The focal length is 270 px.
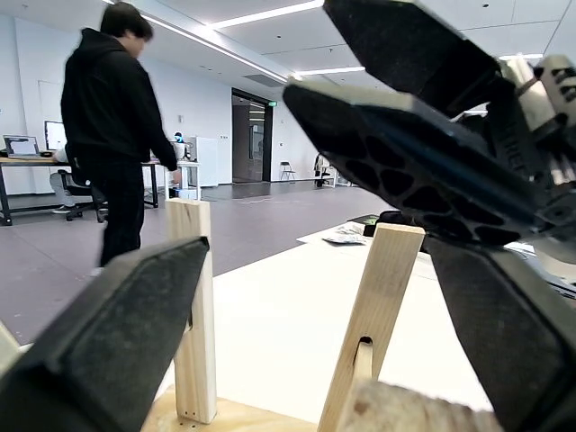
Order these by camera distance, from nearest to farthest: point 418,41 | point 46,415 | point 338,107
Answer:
point 46,415, point 338,107, point 418,41

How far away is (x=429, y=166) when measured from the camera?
70 millimetres

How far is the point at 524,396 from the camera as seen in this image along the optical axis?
5.4 centimetres

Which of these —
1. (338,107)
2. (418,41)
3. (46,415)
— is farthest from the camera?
(418,41)

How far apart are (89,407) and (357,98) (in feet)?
0.27

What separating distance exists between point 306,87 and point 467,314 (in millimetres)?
72

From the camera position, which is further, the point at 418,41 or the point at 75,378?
the point at 418,41

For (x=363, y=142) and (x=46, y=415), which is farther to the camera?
(x=363, y=142)

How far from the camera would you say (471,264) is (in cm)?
7.0

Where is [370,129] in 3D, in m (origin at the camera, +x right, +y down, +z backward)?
(0.016, -0.024, -0.065)

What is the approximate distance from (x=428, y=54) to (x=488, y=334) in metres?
0.11

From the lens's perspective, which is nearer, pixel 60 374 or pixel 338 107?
pixel 60 374

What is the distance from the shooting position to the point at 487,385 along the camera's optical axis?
0.07 metres

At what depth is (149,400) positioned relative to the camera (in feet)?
0.21

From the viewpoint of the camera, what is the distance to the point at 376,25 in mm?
110

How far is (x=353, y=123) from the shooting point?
0.218 feet

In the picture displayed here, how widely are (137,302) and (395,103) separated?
2.91 inches

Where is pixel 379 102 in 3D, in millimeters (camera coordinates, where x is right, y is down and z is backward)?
(18, -30, -63)

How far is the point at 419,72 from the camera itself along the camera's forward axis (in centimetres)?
12.0

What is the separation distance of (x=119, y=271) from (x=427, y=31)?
0.14 m

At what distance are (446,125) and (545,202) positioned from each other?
0.04 m

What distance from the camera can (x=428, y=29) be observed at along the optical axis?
0.354 ft

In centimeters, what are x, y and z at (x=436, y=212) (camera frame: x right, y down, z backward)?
(3.9, -0.5, -8.0)
